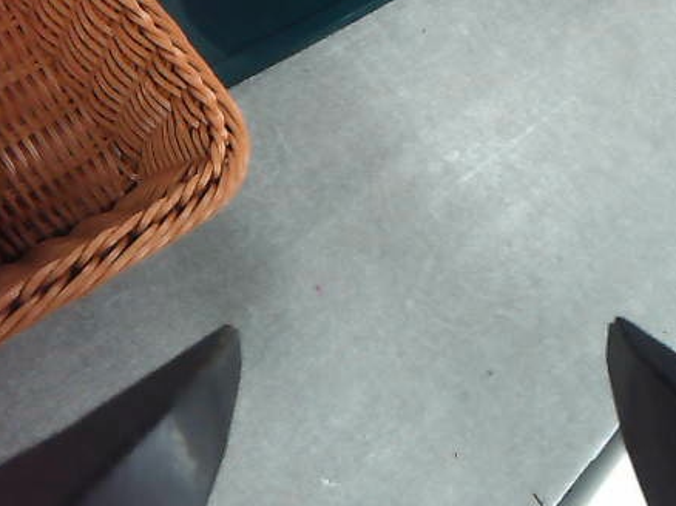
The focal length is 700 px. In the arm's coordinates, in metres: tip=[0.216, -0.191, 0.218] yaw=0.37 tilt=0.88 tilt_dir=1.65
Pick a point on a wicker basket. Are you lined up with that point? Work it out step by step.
Wicker basket: pixel (122, 141)
Going straight down, the gripper lands at: (275, 456)
Gap right in the picture: about -0.079 m
Gap up in the picture: about 0.120 m
Picture right, in the arm's axes = (cos(yaw), sin(yaw)) = (cos(0.37), sin(0.37)) = (0.932, 0.362)
Picture up, in the arm's axes = (-sin(yaw), cos(yaw)) = (-0.362, 0.932)
Move = gap right * picture right + gap up * picture up = -0.079 * (0.932, 0.362) + 0.120 * (-0.362, 0.932) = (-0.117, 0.083) m
New position = tip + move = (0.216, -0.191) + (-0.117, 0.083) = (0.099, -0.108) m
Distance to move = sqrt((-0.117)^2 + 0.083^2) = 0.143 m
Lined up (within 0.02 m)? 0.143 >= 0.02, so no
